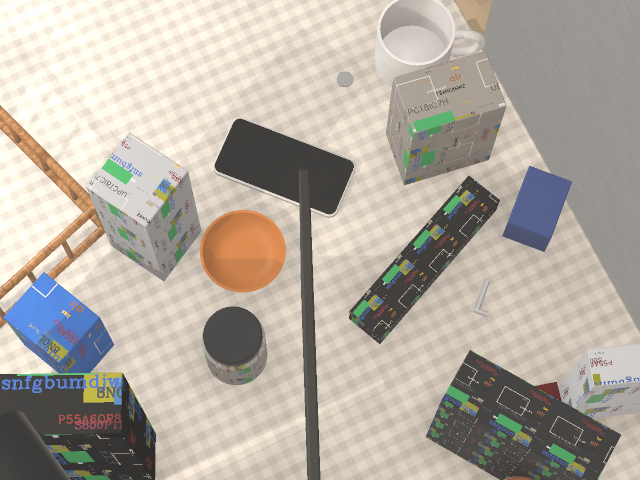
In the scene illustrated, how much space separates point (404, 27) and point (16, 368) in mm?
583

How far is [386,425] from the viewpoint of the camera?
165.4 centimetres

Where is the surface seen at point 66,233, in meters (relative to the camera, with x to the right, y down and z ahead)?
(-0.266, -0.007, 1.627)

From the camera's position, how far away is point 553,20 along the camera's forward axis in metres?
2.35

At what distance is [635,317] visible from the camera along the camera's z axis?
8.545ft

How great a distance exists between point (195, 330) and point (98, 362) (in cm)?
11.0

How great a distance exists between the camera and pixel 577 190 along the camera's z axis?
2.60m

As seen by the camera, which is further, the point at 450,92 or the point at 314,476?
the point at 450,92

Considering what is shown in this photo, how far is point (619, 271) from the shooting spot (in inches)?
101.49

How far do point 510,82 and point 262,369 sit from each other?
117.9cm

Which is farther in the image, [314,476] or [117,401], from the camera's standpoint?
[117,401]

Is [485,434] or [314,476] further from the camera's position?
[485,434]

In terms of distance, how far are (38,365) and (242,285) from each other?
0.773 ft

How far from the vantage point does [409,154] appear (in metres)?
1.64

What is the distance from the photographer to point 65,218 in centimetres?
171.9

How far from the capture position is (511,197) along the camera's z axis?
173.0 cm

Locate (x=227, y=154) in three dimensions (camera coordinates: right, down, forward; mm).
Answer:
(-103, -96, 1733)

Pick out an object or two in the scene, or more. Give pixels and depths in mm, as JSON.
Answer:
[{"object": "box", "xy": [517, 427], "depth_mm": 1443}]
